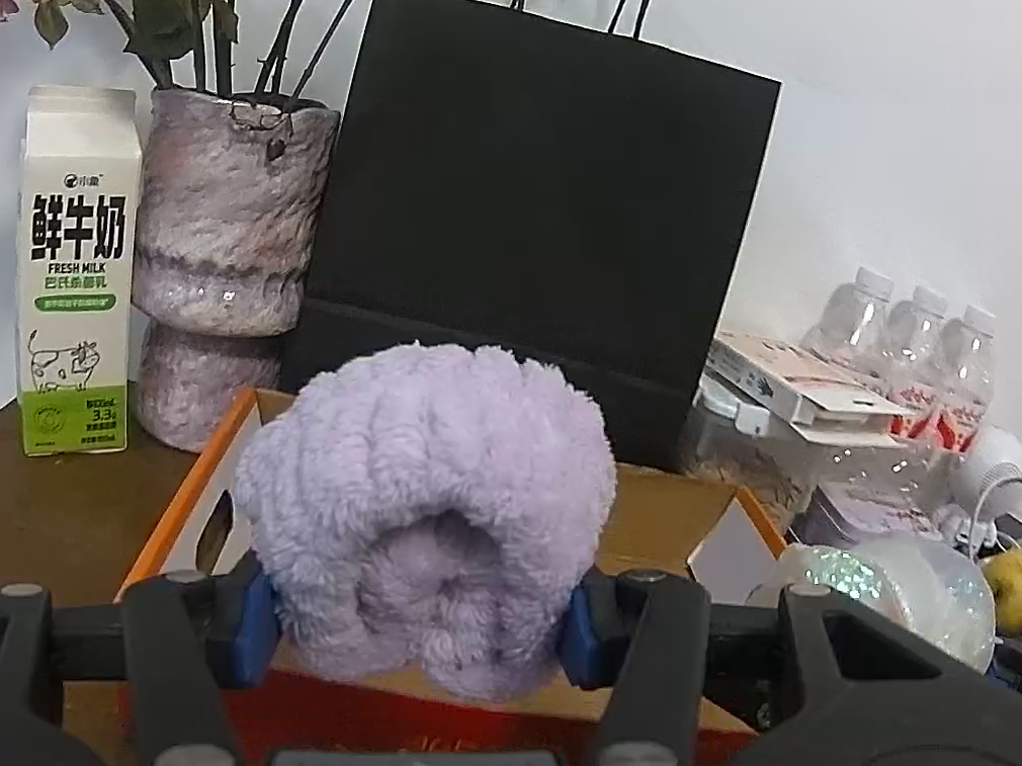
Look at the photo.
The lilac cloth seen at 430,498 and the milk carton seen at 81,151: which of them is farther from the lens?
The milk carton is the farther one.
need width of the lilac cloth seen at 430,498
Looks like 6.1 cm.
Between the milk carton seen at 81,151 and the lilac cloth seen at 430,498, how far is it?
approx 37.9 cm
